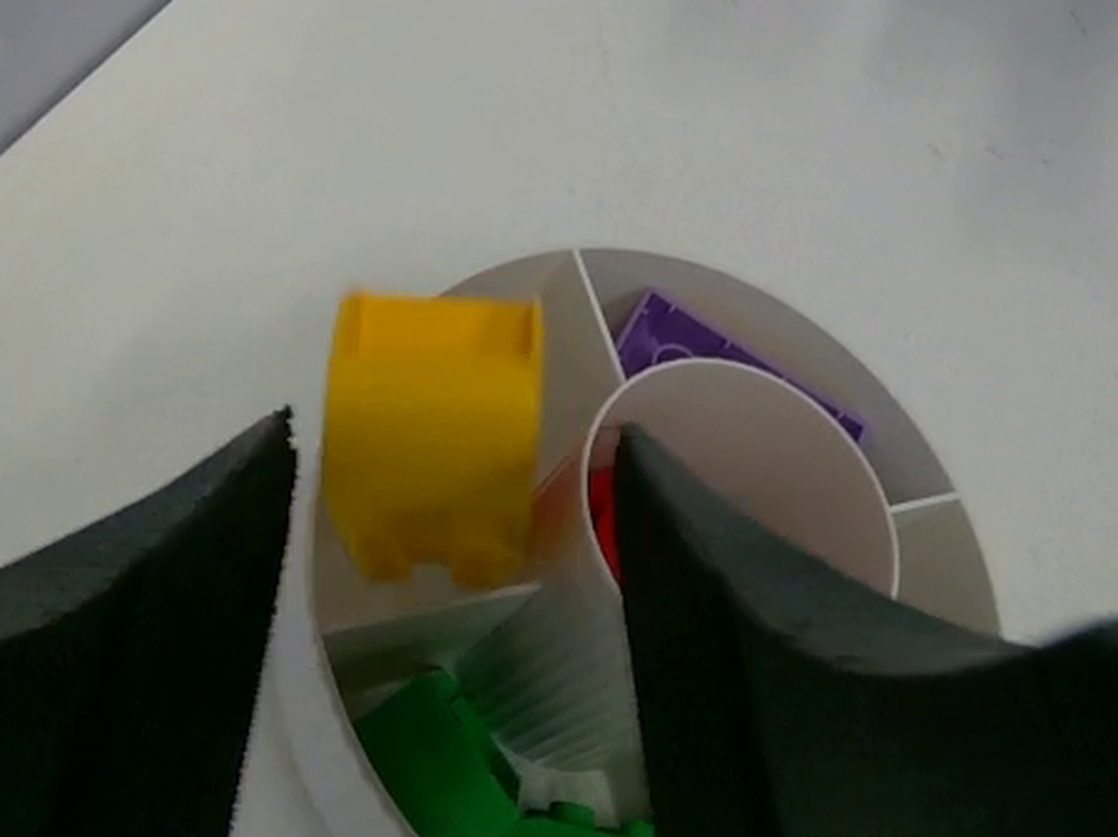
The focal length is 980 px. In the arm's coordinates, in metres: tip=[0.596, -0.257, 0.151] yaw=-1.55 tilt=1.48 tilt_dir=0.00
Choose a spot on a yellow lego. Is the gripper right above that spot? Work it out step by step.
Yellow lego: at (432, 397)
Where the gripper would land: (448, 438)
Offset right in the image ≈ -0.004 m
Offset up in the image ≈ 0.001 m
Image right, in the arm's axes = (cos(yaw), sin(yaw)) = (cos(-1.55), sin(-1.55)) = (0.021, -1.000)
Image up, in the arm's axes = (-sin(yaw), cos(yaw)) = (1.000, 0.021)
Move = offset right * image right + offset up * image up = -0.004 * (0.021, -1.000) + 0.001 * (1.000, 0.021) = (0.001, 0.004) m
Goal = tip + move = (0.596, -0.257) + (0.001, 0.004) = (0.597, -0.253) m
Length of the move = sqrt(0.001^2 + 0.004^2) = 0.004 m
Lined up (within 0.02 m)? 0.004 < 0.02, so yes
